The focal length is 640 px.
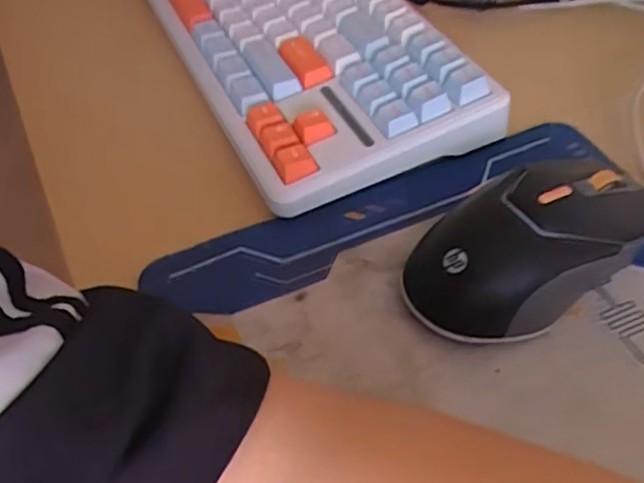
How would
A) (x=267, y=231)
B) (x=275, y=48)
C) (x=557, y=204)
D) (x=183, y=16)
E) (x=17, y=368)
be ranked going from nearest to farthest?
(x=17, y=368)
(x=557, y=204)
(x=267, y=231)
(x=275, y=48)
(x=183, y=16)

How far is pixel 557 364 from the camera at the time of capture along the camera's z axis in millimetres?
261

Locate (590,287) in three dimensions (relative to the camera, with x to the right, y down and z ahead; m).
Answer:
(0.114, 0.019, 0.274)

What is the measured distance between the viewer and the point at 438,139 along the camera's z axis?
1.070ft

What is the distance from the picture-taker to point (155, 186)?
1.712 ft

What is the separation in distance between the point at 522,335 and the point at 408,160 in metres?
0.112

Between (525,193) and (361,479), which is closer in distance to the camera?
(361,479)

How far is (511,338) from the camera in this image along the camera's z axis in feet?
0.859

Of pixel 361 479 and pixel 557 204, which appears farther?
pixel 557 204

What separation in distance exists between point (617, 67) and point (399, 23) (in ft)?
0.610

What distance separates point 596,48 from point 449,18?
106 mm

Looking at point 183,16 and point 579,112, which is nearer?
point 183,16

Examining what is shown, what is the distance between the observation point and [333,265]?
301 mm

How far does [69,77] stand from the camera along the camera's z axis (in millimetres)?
525

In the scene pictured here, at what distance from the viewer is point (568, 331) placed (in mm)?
269

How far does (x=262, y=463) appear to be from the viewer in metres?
0.163

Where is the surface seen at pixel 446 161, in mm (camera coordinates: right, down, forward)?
(66, -43, 341)

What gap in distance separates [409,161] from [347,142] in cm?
3.3

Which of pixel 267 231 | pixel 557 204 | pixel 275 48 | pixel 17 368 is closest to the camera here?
pixel 17 368

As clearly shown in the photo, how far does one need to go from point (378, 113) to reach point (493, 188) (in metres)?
0.078

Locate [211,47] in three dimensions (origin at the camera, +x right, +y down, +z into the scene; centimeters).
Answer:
(-7.0, -12.3, 39.9)

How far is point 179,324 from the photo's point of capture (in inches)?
7.21

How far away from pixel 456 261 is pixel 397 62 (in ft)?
0.460
